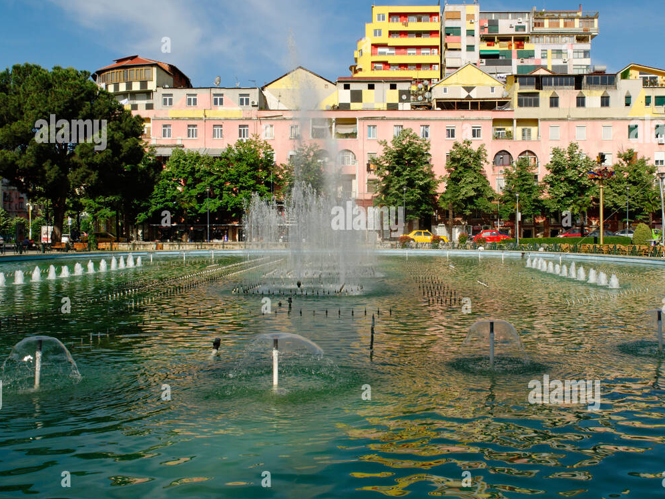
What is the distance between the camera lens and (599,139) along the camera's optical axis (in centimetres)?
5808

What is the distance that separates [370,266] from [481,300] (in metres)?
13.1

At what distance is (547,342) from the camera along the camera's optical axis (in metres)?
11.5

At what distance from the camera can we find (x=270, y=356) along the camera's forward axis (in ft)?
33.8

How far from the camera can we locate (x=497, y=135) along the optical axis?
58.6 meters

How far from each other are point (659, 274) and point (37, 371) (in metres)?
25.0

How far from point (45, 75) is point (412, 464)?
148 ft

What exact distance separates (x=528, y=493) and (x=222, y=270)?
2575cm

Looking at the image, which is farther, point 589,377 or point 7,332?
point 7,332

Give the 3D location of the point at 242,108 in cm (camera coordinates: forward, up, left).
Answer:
(6098, 1369, 869)

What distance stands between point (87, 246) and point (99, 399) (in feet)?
136

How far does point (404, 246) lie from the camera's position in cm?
4994

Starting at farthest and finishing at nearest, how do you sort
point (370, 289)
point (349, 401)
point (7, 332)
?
1. point (370, 289)
2. point (7, 332)
3. point (349, 401)

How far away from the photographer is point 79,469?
5820 millimetres

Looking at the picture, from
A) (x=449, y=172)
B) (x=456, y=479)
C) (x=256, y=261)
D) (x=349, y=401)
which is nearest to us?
(x=456, y=479)

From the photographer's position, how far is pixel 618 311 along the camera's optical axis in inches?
601

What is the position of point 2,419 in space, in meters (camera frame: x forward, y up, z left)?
(7.38, -1.96, 3.79)

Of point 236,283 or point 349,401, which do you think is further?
point 236,283

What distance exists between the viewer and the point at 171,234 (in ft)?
193

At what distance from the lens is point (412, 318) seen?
47.7 feet

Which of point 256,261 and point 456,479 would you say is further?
point 256,261

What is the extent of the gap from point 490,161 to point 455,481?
183ft

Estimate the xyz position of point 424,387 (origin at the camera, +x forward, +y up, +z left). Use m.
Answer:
(8.40, -1.88, -1.26)
